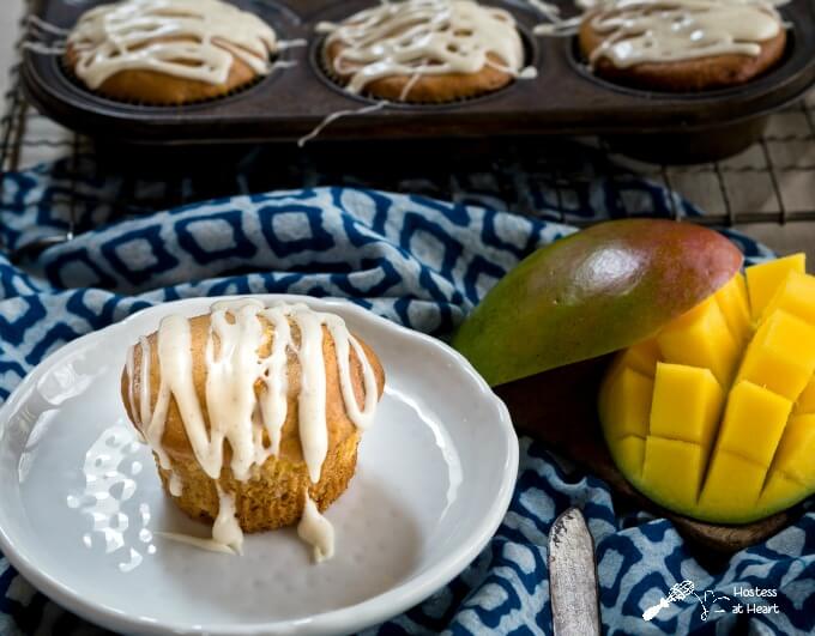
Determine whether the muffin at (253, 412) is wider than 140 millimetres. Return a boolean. false
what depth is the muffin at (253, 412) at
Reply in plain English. About 482 millimetres.
